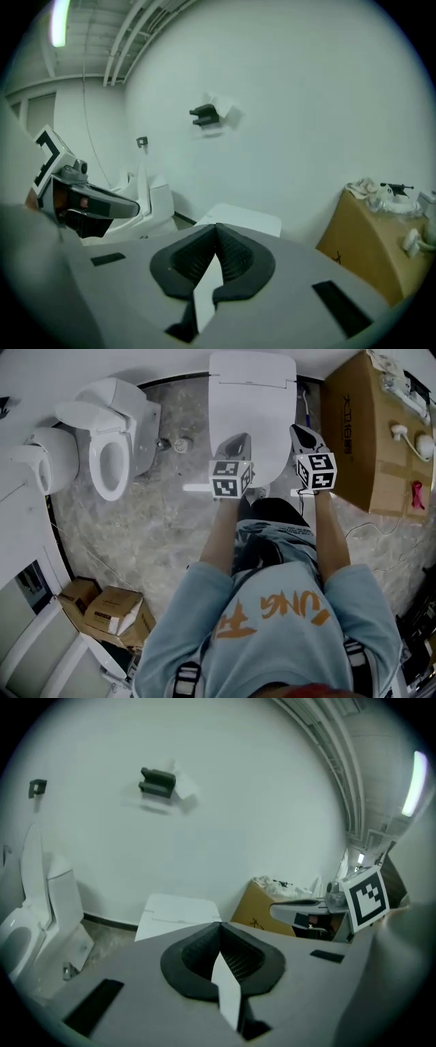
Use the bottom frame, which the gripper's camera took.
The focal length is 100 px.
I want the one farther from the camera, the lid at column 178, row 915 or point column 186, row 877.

point column 186, row 877

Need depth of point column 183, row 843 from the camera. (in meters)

0.554 m

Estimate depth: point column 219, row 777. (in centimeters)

46.7 cm

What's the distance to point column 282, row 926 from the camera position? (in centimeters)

52.4 cm

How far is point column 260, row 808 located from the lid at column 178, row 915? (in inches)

32.4 in

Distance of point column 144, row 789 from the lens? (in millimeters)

362 mm

